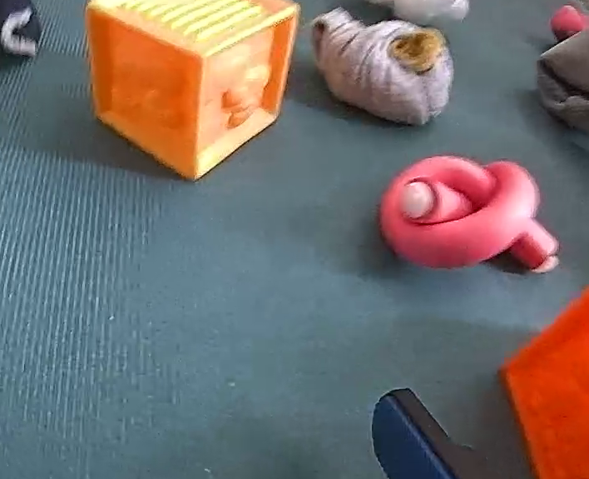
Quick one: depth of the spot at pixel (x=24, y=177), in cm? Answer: That's 16.2 cm.
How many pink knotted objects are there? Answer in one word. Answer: One
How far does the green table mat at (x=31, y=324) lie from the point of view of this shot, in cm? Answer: 13.0 cm from the camera.
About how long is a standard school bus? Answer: Roughly 11 to 14 metres
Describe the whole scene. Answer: Several small items are spread over a dark green ribbed surface, including an orange cube with raised shapes, a rolled grey fabric bundle and a pink knotted piece. Part of a brighter orange-red object shows at the right edge, and a dark blue piece pokes in from the bottom. More items are cut off along the top.
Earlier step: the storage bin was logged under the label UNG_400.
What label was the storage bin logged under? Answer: The storage bin was logged under the label UNG_400.
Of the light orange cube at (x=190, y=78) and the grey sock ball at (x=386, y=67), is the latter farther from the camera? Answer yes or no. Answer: yes
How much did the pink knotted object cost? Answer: Can't tell from the photo.
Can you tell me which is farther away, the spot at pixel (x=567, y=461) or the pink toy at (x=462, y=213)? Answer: Farther: the pink toy at (x=462, y=213)
